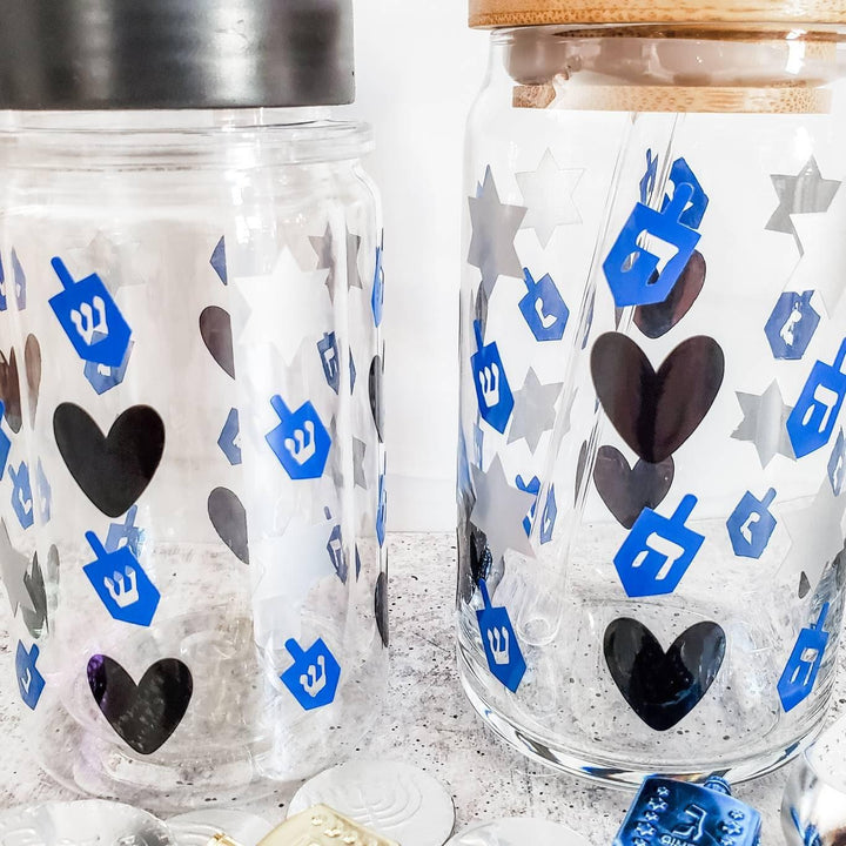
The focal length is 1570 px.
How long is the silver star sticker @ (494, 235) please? Roughly 0.023m at its longest.
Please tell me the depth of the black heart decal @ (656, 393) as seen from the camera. The camera is 0.268m from the black heart decal @ (656, 393).
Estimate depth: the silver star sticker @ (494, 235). It's 0.279m away.
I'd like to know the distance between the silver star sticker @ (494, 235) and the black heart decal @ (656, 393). Somewhere around 0.041m.
